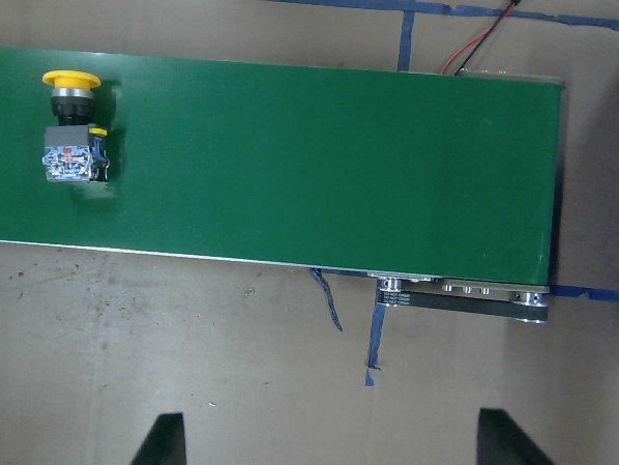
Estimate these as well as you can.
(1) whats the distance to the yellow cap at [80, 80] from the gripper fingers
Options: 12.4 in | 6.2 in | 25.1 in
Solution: 12.4 in
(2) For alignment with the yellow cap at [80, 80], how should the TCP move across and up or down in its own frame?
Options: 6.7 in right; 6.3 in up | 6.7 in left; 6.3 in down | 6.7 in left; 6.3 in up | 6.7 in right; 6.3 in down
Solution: 6.7 in left; 6.3 in up
